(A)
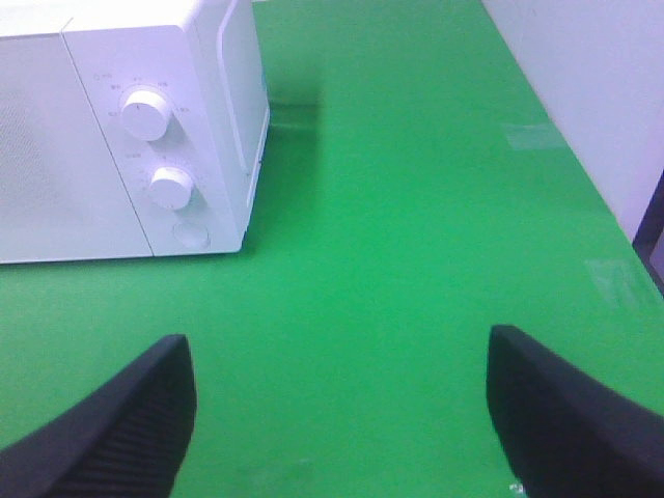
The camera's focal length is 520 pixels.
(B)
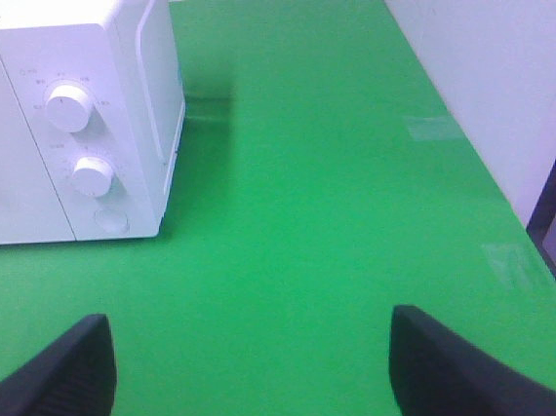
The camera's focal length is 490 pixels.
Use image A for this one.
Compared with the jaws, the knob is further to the left in the image.
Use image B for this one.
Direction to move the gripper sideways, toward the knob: left.
